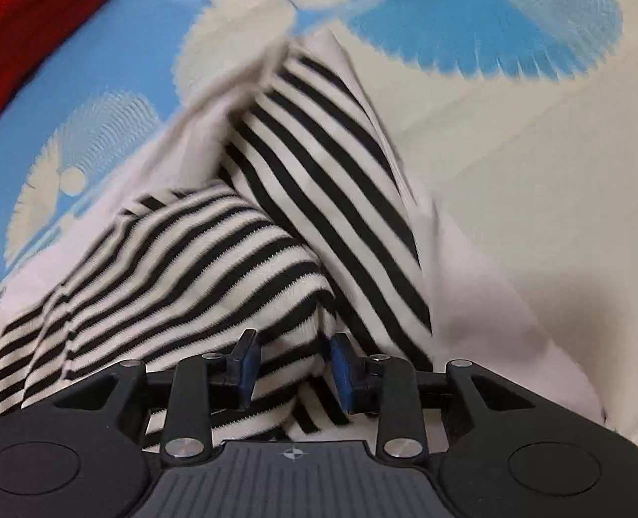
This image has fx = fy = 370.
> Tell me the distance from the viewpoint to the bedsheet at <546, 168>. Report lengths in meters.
0.171
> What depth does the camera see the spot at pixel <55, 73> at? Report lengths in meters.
0.429
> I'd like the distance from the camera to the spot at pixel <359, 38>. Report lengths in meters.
0.236
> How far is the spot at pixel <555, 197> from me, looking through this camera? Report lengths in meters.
0.166
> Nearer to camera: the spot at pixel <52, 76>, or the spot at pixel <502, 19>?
spot at pixel <502, 19>
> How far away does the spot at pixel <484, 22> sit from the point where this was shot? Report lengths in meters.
0.206
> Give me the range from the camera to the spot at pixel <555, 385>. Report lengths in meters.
0.142
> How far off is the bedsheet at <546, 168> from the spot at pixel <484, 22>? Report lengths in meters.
0.126
